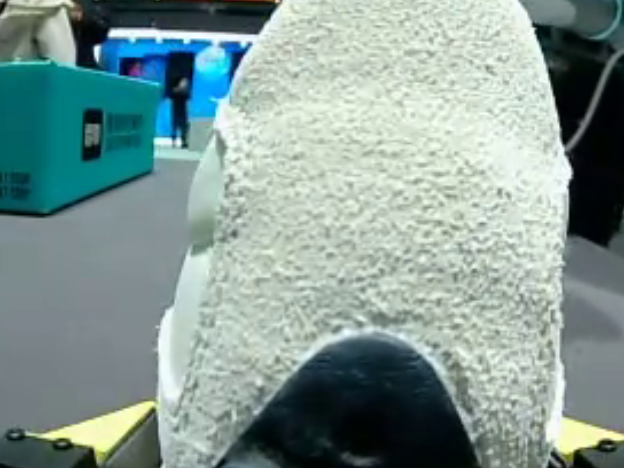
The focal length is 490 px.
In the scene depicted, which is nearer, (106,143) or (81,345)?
(81,345)

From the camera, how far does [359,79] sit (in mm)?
68

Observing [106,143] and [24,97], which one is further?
[106,143]

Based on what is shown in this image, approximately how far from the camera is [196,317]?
0.069m

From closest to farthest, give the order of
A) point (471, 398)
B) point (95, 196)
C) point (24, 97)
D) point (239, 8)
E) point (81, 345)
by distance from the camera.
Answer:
point (471, 398), point (81, 345), point (24, 97), point (95, 196), point (239, 8)

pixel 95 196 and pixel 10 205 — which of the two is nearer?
pixel 10 205

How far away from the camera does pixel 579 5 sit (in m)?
0.435

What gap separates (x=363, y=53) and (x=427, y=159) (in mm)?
19

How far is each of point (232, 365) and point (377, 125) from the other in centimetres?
3.9

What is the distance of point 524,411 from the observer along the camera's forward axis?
0.200ft

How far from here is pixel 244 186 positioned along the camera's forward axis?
69mm

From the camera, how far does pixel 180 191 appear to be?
1.943 ft

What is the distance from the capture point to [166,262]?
31.8 centimetres

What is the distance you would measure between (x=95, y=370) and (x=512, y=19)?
7.17 inches

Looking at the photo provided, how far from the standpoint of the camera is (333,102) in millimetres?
68

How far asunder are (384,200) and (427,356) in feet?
0.070

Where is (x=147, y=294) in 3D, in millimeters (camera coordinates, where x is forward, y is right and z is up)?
(259, -92, -33)

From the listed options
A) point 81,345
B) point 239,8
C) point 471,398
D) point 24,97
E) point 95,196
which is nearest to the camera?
point 471,398

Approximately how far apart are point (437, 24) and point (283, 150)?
0.101 ft

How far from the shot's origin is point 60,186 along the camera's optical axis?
1.401 ft

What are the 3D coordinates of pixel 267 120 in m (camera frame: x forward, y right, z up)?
(0.070, -0.007, 0.017)

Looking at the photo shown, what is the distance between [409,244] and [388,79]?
2.4 cm

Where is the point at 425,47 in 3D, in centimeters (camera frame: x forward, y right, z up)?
(6.8, 1.7, 2.8)
